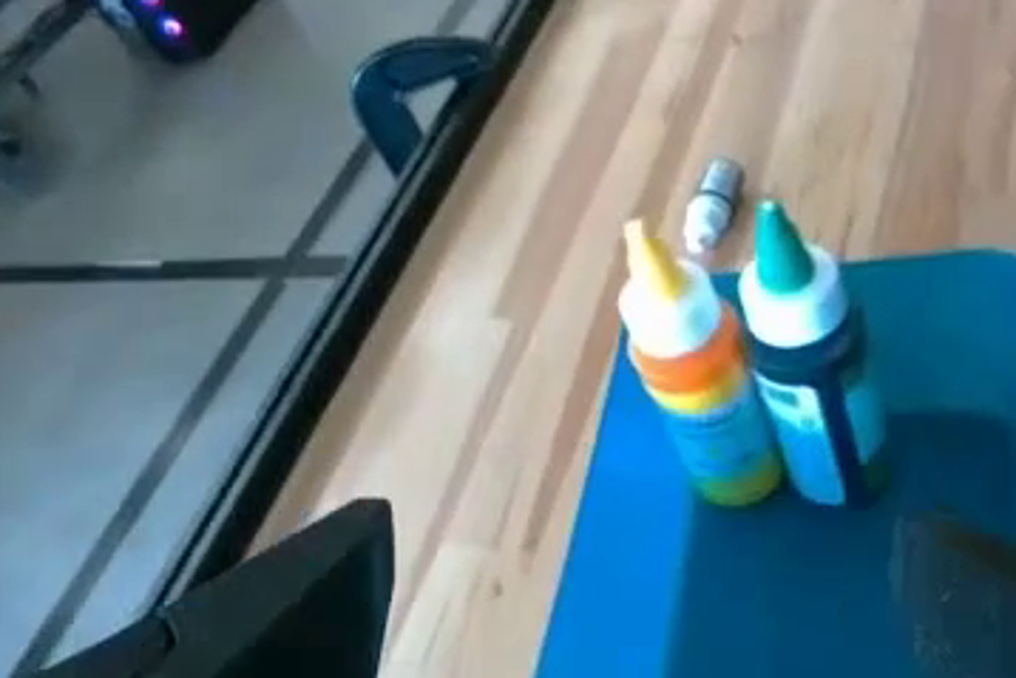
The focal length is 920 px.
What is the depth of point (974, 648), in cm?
9.0
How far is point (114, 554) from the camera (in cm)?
175.8
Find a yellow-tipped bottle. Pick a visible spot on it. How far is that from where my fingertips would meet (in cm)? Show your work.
Where the fingertips would meet: pixel (664, 554), depth ≈ 11.0 cm
Yellow-tipped bottle: pixel (691, 361), depth ≈ 26.4 cm
Forward = object depth - fingertip depth = 26.4 - 11.0 = 15.4 cm
Right of the fingertips ≈ 2.2 cm
Down from the fingertips ≈ -2.8 cm
Distance = √(forward² + right² + down²) = √(15.4² + 2.2² + (-2.8)²) = 15.8 cm
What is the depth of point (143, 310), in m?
2.294
